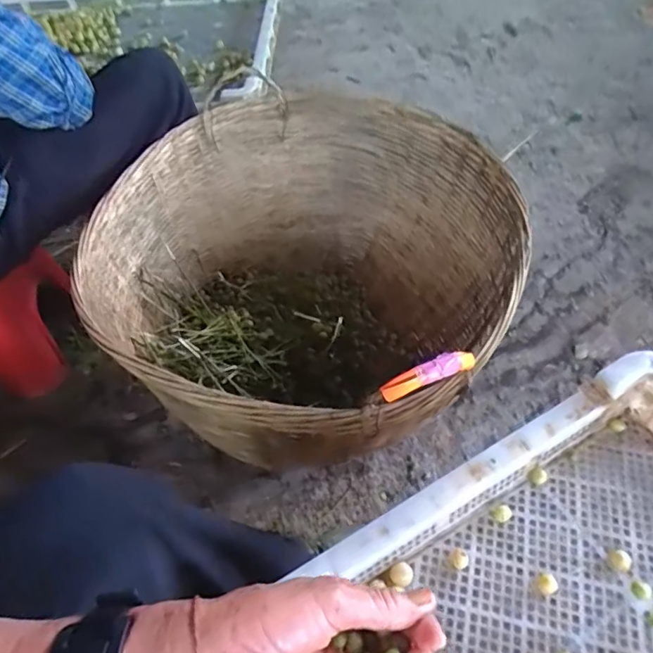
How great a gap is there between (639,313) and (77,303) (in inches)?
40.21

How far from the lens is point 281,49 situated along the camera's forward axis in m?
1.64

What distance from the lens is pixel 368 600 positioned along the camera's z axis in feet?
0.94

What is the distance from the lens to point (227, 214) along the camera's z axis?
0.98 meters

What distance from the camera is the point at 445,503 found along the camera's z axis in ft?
1.41

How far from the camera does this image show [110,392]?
96.5 centimetres

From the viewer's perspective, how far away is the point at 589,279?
114.4cm

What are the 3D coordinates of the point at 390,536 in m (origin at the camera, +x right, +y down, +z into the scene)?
(0.049, 0.162, 0.416)

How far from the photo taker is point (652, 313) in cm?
107.7

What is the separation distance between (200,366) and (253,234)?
1.204 ft

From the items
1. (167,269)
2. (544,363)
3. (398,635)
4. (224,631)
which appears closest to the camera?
(224,631)

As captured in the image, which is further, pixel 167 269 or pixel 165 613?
pixel 167 269

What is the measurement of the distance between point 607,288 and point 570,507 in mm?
808

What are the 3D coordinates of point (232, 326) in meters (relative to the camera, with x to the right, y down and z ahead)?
(-0.143, 0.001, 0.820)

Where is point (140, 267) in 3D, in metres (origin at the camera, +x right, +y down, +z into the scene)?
(-0.288, -0.092, 0.837)

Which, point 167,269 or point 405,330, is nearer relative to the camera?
point 167,269

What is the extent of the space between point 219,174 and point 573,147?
3.477 ft

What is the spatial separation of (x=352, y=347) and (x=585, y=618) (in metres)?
0.53

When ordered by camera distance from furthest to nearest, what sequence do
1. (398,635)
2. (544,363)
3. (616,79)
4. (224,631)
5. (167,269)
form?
(616,79), (544,363), (167,269), (398,635), (224,631)

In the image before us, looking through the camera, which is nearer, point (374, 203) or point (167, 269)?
point (167, 269)

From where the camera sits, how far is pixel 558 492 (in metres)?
0.47

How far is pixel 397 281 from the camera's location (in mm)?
1048

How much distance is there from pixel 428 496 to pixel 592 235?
1028 millimetres
